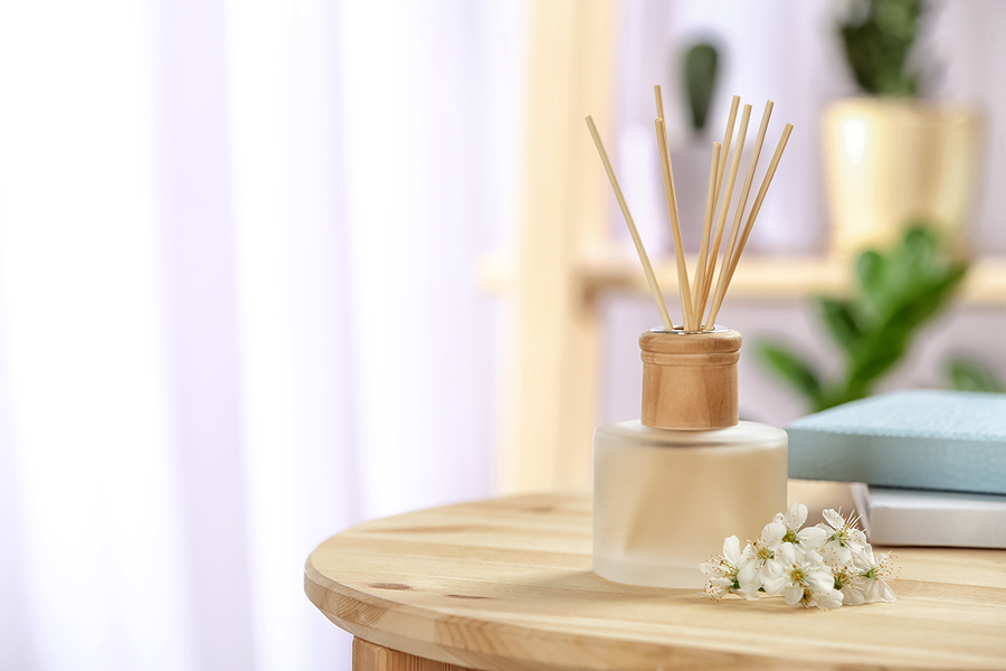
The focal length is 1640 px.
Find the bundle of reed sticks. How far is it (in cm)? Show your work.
Pixel: (714, 216)
Edges: (685, 330), (734, 97)
Span in pixels = √((734 − 685)² + (330 − 97)²) = 238 px
Actual span ≈ 9.3 cm
Distance from the camera = focal length × actual span ÷ span in pixels = 1640 × 9.3 ÷ 238 = 64.1 cm
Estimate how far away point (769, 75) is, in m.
1.797
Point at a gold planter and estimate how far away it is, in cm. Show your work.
Pixel: (898, 170)
Edges: (828, 190), (977, 147)
Span in pixels = √((977 − 828)² + (190 − 147)²) = 155 px
Actual span ≈ 14.0 cm
Distance from the camera = focal length × actual span ÷ span in pixels = 1640 × 14.0 ÷ 155 = 148.1 cm
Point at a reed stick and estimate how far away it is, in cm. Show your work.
Pixel: (739, 217)
Edges: (708, 327), (770, 101)
Span in pixels = √((770 − 708)² + (327 − 101)²) = 234 px
Actual span ≈ 9.3 cm
Distance from the camera = focal length × actual span ÷ span in pixels = 1640 × 9.3 ÷ 234 = 65.2 cm
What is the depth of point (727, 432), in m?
0.630
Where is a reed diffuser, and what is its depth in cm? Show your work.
Pixel: (687, 398)
Edges: (667, 586), (734, 96)
Span in pixels = √((734 − 667)² + (586 − 96)²) = 495 px
Actual span ≈ 18.9 cm
Distance from the camera = focal length × actual span ÷ span in pixels = 1640 × 18.9 ÷ 495 = 62.6 cm
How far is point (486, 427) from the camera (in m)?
1.589
